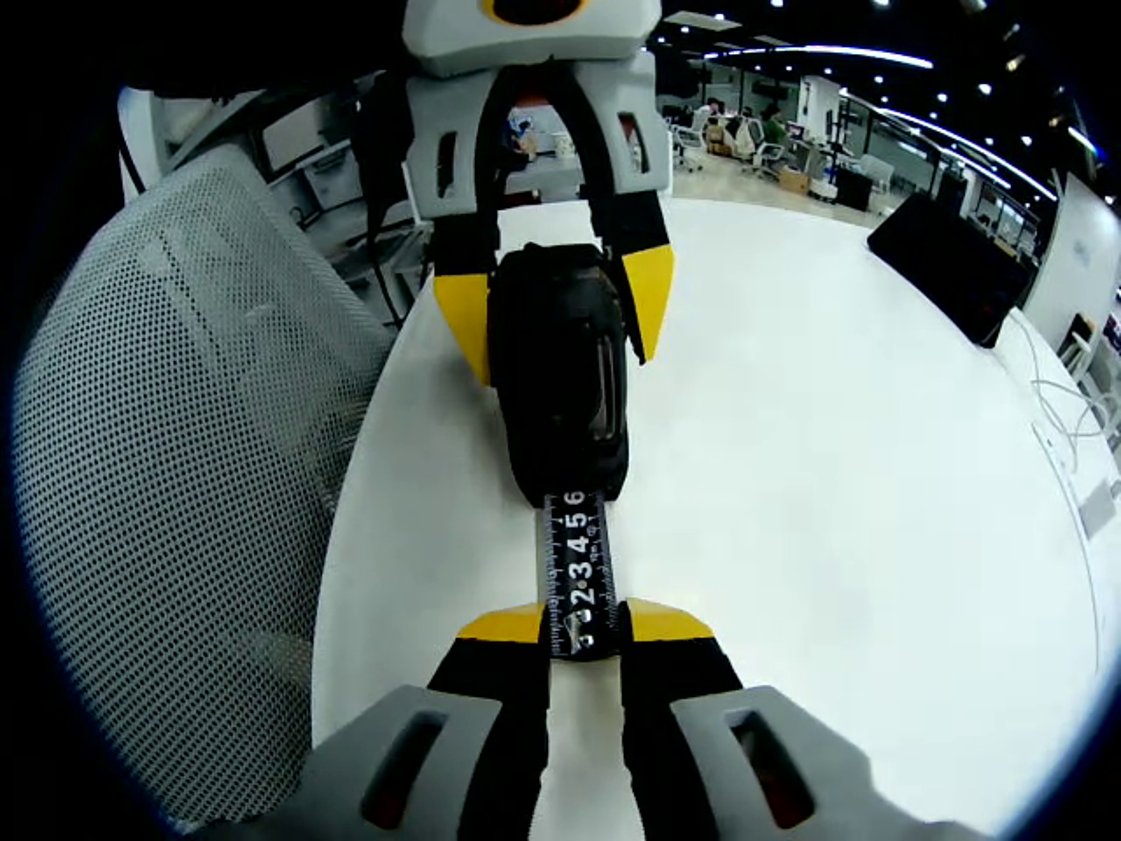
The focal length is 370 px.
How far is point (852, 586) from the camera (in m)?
0.12
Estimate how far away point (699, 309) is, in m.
0.24
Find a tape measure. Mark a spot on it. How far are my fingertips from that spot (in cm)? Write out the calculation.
Where the fingertips would meet: at (586, 600), depth ~ 12.5 cm
Tape measure: at (582, 603), depth ~ 11.7 cm
Ahead = object depth - fingertip depth = 11.7 - 12.5 = -0.8 cm
Right of the fingertips ~ -0.2 cm
Down from the fingertips ~ -0.3 cm
Distance = sqrt(ahead**2 + right**2 + down**2) = sqrt((-0.8)**2 + (-0.2)**2 + (-0.3)**2) = 0.9 cm
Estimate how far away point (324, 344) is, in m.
0.19
